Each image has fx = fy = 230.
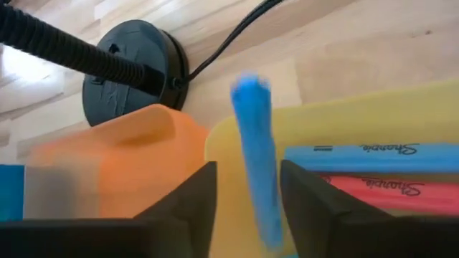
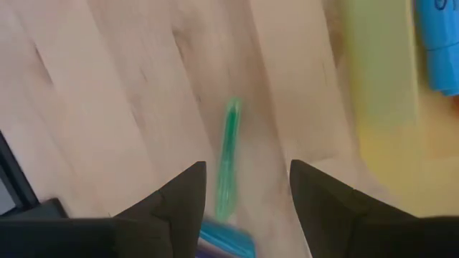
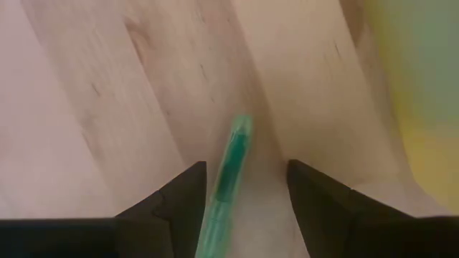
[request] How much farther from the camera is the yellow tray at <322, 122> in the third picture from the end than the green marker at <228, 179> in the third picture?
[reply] 5.2 cm
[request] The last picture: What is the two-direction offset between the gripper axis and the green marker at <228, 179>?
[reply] 1.0 cm left, then 0.8 cm down
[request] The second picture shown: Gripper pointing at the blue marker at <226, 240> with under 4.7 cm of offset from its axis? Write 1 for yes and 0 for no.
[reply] 0
